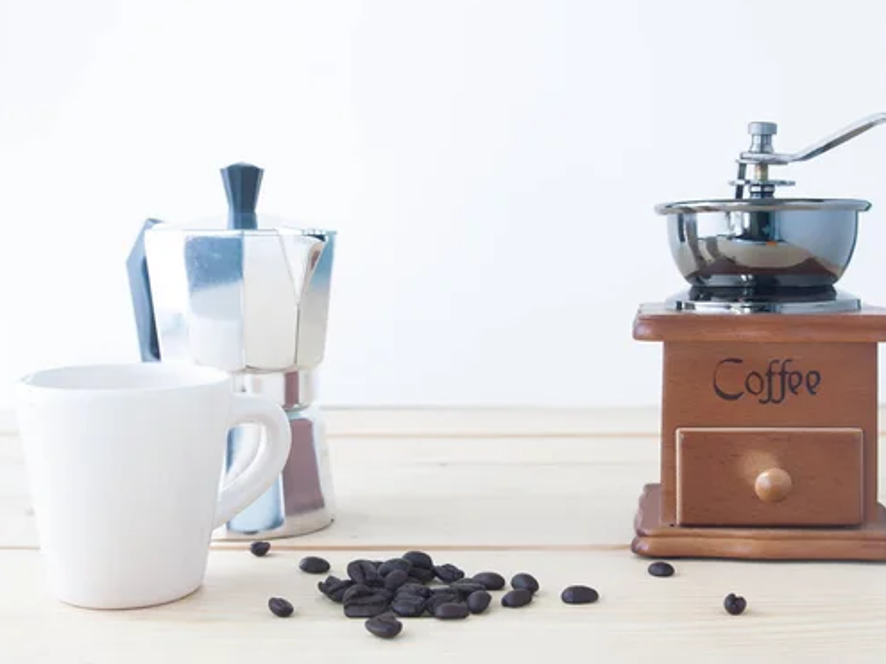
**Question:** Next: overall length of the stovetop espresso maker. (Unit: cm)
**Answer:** Around 15.3 centimetres long.

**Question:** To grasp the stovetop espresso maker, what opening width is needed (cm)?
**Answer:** roughly 7.9 centimetres

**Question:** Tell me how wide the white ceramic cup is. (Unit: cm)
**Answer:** Roughly 8.8 centimetres.

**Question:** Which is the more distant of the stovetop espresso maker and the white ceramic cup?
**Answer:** The stovetop espresso maker is more distant.

